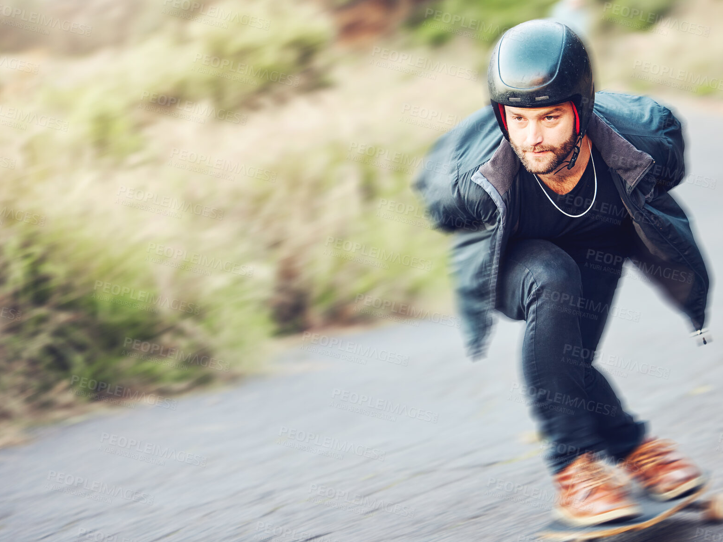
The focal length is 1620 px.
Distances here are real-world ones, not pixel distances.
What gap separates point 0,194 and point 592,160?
537 centimetres

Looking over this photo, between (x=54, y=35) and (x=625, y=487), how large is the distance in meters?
16.3

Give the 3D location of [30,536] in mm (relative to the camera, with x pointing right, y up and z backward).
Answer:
(-1291, -1033, -6319)

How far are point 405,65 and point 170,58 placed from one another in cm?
683

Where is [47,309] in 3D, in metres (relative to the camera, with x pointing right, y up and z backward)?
(-1.79, -0.22, -9.25)

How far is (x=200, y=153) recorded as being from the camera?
42.9ft

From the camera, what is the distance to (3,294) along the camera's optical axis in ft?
29.5

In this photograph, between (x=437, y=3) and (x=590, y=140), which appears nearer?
(x=590, y=140)

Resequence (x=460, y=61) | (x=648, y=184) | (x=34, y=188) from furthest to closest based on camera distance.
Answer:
(x=460, y=61) > (x=34, y=188) > (x=648, y=184)

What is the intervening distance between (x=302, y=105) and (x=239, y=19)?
7.79ft

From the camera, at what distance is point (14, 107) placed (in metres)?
12.2

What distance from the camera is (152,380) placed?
956cm

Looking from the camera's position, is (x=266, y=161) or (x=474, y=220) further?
(x=266, y=161)

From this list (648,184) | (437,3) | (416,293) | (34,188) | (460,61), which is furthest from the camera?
(437,3)

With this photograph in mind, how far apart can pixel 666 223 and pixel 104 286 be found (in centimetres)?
542

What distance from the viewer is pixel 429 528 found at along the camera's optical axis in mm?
5817

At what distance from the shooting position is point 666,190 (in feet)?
16.7

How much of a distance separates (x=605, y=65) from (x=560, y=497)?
84.5 ft

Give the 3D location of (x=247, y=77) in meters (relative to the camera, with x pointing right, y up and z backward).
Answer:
(-1.18, 2.01, -16.83)

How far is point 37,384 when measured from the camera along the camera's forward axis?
9000mm

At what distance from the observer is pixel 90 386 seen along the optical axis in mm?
9312

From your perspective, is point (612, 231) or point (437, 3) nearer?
point (612, 231)

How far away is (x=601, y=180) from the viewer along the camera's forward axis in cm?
500
